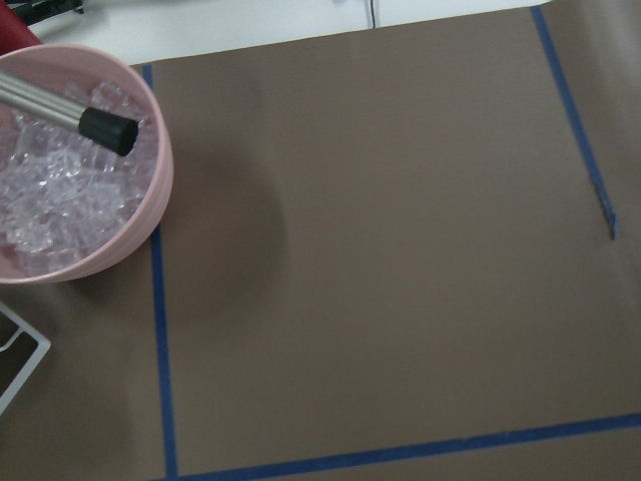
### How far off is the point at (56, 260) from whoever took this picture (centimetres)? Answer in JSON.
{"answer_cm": 36.3}

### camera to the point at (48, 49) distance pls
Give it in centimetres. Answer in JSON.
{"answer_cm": 37.1}

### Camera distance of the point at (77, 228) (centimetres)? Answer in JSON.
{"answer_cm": 37.3}

